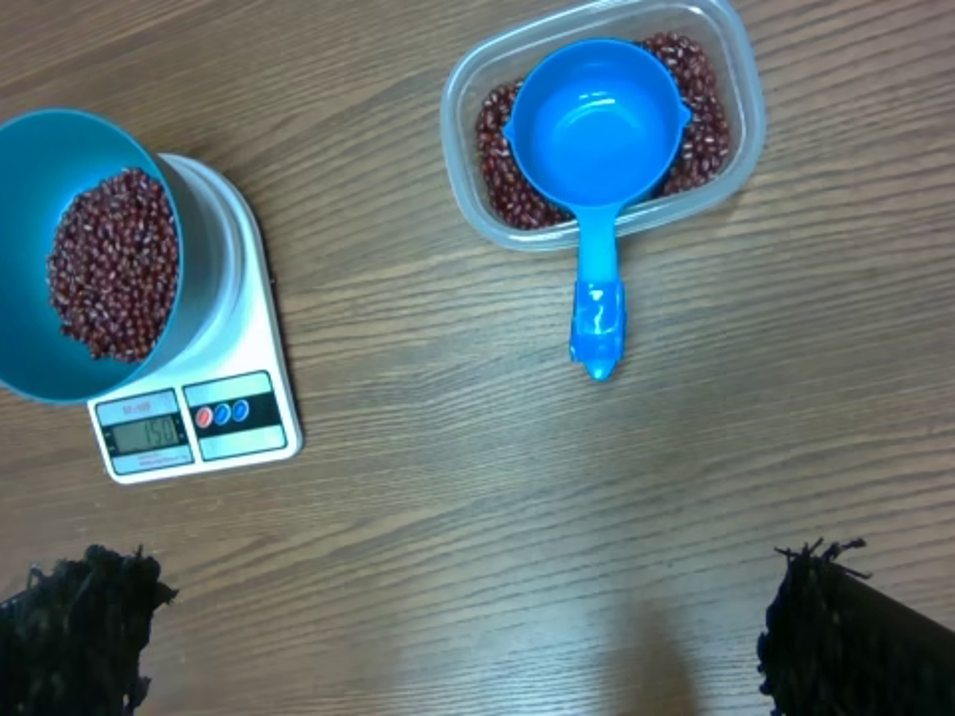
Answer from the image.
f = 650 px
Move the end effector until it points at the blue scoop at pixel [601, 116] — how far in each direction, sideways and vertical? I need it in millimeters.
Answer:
75 mm to the right, 43 mm up
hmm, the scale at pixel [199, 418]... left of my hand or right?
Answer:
Left
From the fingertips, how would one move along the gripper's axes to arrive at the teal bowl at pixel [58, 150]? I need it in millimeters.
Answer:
254 mm to the left, 22 mm up, 338 mm forward
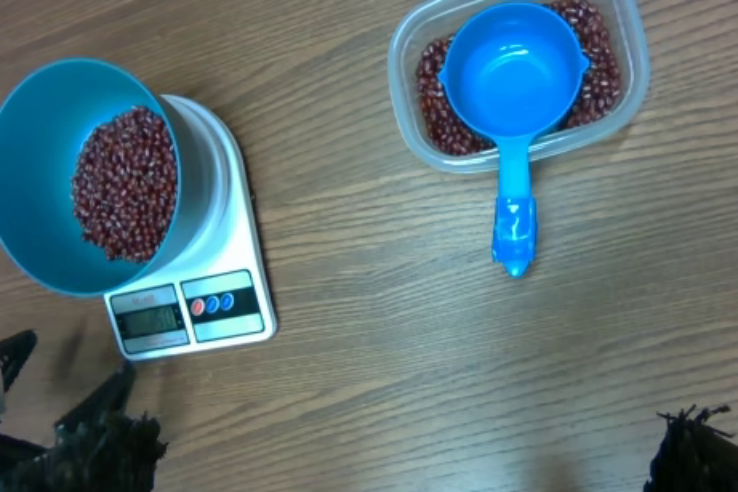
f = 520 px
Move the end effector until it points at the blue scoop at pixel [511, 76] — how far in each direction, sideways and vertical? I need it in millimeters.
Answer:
71 mm to the right, 35 mm up
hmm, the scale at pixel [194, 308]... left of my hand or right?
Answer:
Left
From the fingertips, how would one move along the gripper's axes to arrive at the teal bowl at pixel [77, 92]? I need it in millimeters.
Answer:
256 mm to the left, 22 mm up, 338 mm forward
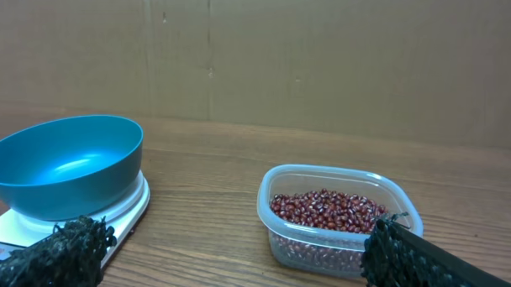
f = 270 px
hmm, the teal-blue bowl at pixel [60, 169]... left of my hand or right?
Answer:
Left
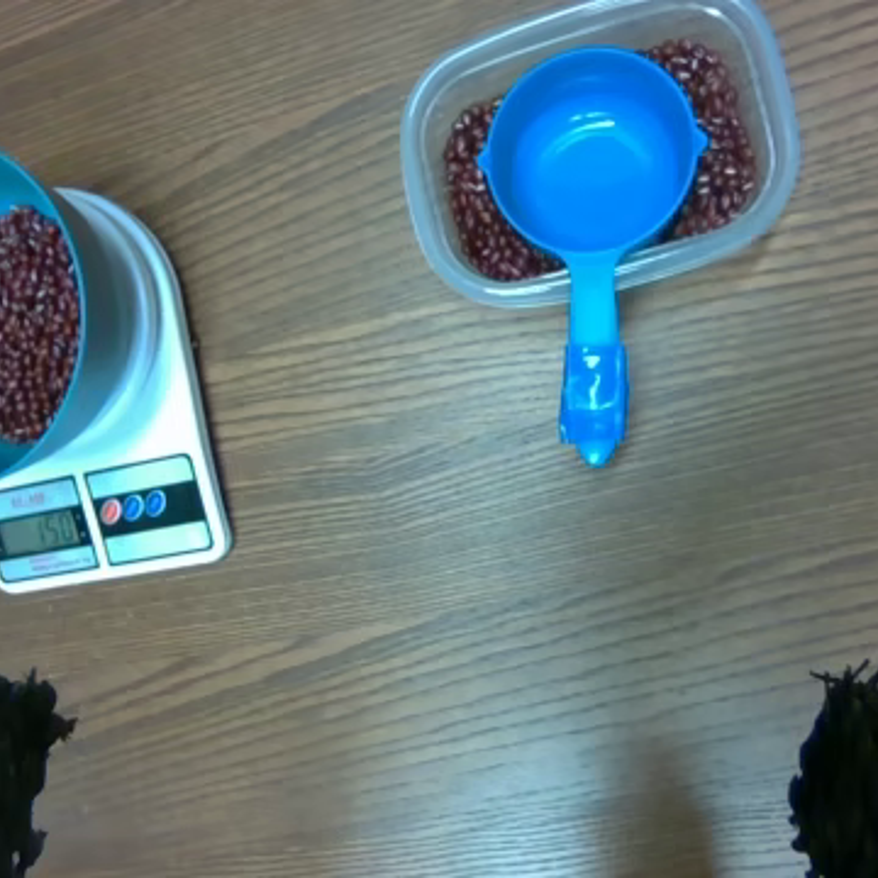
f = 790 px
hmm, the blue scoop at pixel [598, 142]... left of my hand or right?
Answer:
Right
